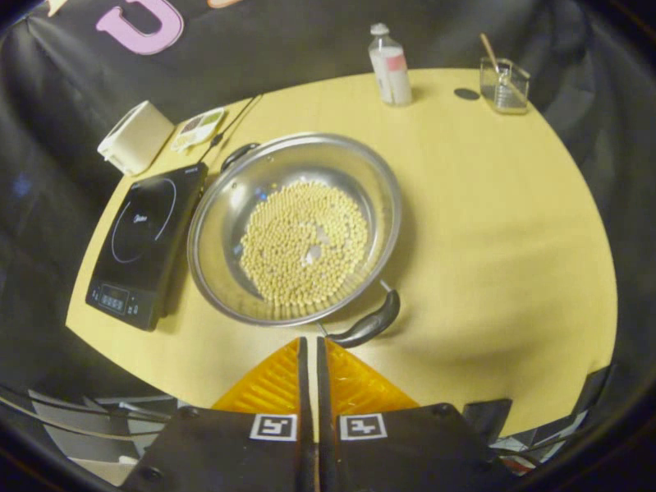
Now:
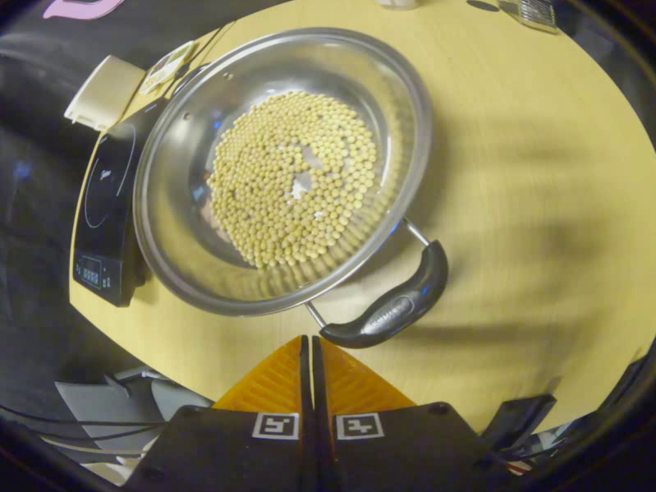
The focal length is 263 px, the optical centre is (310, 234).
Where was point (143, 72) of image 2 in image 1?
[172, 127]
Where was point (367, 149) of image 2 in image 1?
[362, 234]
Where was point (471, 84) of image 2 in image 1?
[442, 179]
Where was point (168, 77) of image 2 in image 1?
[201, 141]
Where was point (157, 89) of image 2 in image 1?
[189, 150]
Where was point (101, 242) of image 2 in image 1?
[129, 276]
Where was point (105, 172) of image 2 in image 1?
[140, 217]
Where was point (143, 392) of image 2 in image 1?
[119, 417]
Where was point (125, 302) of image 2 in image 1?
[151, 328]
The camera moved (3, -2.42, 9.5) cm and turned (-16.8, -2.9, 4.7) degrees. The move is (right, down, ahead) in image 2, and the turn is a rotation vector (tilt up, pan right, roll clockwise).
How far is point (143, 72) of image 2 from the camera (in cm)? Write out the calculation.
Same point in image 1: (172, 127)
Lens distortion: too large to triangulate
Depth: about 50.9 cm
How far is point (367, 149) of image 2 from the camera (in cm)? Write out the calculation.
Same point in image 1: (362, 234)
Lens distortion: too large to triangulate
Depth: about 20.7 cm
